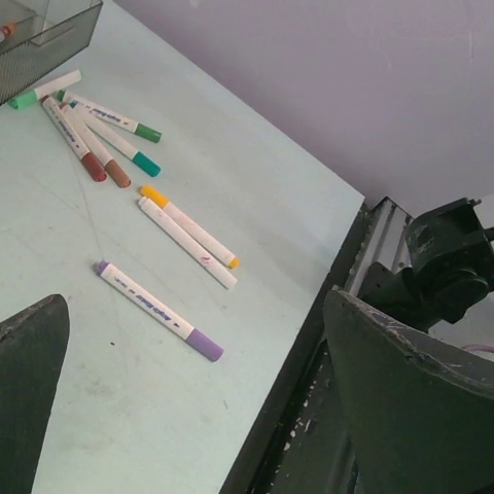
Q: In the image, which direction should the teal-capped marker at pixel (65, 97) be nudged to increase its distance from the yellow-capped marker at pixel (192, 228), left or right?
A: left
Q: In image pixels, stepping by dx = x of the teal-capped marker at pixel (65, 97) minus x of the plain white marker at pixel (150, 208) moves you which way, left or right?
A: left
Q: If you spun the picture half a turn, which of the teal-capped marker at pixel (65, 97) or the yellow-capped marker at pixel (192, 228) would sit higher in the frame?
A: the yellow-capped marker
